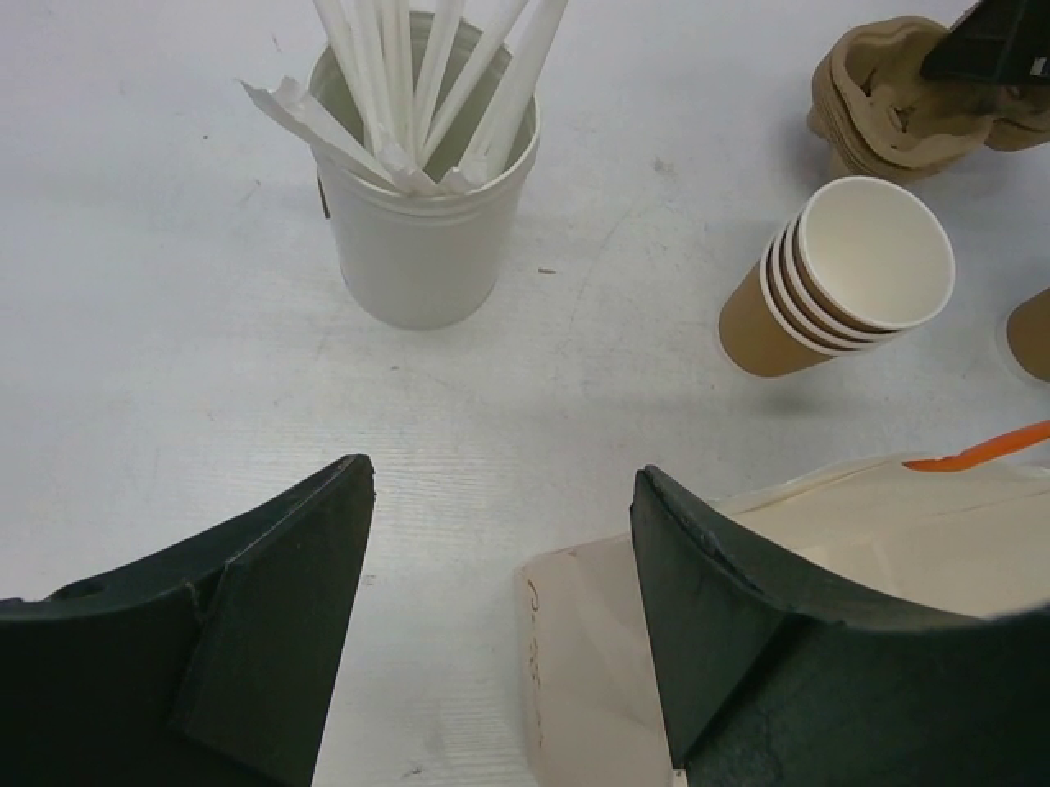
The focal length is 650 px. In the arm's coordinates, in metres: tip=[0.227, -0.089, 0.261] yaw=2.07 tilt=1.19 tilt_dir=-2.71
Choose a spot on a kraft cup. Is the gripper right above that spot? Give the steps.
Kraft cup: pixel (876, 261)
Going straight down, the gripper lands at: (446, 551)
Gap right in the image ≈ 0.222 m
Gap up in the image ≈ 0.152 m
Image right, in the arm's axes = (cos(yaw), sin(yaw)) = (cos(2.07), sin(2.07)) = (-0.479, 0.878)
Image up, in the arm's axes = (-sin(yaw), cos(yaw)) = (-0.878, -0.479)
Move = gap right · image right + gap up · image up = 0.222 · (-0.479, 0.878) + 0.152 · (-0.878, -0.479) = (-0.240, 0.122) m
Target = tip + move = (0.227, -0.089) + (-0.240, 0.122) = (-0.013, 0.033) m
Distance to move = √((-0.240)² + 0.122²) = 0.269 m
Lined up (within 0.02 m)? 0.269 ≥ 0.02, so no
